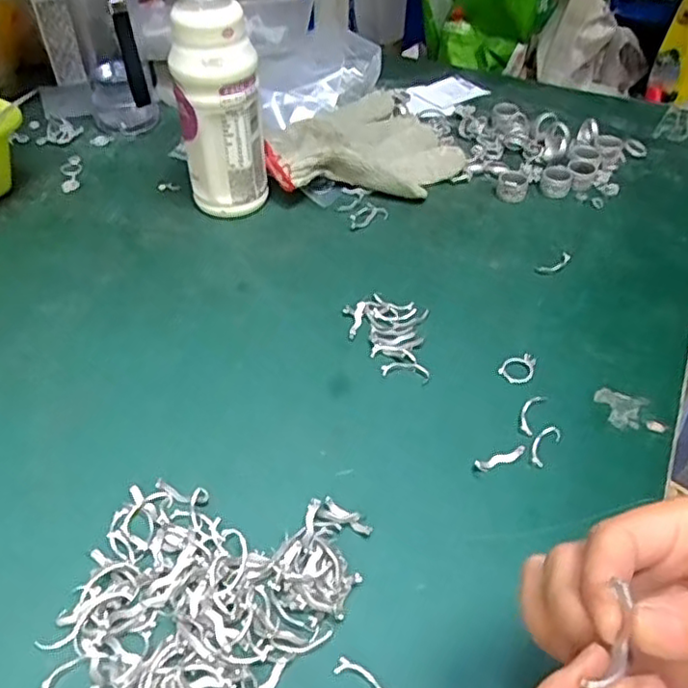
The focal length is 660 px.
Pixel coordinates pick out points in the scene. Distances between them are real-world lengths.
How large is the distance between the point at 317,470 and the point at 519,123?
18.02 inches

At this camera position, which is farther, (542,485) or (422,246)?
(422,246)

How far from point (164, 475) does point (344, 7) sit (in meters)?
0.571

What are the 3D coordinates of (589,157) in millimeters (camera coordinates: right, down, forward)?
(236, -180, 632)

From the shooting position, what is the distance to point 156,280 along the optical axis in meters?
0.518

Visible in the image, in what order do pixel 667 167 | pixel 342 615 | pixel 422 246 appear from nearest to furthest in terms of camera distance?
pixel 342 615, pixel 422 246, pixel 667 167

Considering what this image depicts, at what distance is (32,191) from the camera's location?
1.973 ft

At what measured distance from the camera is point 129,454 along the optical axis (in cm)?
40.3

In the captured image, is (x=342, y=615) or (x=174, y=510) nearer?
(x=342, y=615)

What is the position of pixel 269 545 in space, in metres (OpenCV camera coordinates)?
(-0.040, 0.109, 0.355)

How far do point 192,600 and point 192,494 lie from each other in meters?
0.065

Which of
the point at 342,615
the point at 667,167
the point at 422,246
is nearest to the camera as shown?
the point at 342,615

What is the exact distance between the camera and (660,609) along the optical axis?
0.176 m

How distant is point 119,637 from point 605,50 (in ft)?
5.545

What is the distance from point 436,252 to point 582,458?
21.5 centimetres

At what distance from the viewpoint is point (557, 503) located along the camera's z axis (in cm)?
38.3

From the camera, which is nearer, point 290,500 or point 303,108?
point 290,500

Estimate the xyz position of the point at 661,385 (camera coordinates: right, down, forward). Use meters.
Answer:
(0.215, 0.028, 0.445)

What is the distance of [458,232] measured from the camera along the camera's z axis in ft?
1.862

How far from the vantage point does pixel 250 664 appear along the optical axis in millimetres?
313

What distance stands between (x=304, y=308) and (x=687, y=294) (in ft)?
0.977

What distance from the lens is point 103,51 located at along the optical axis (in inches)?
26.49

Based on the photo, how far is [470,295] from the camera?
512mm
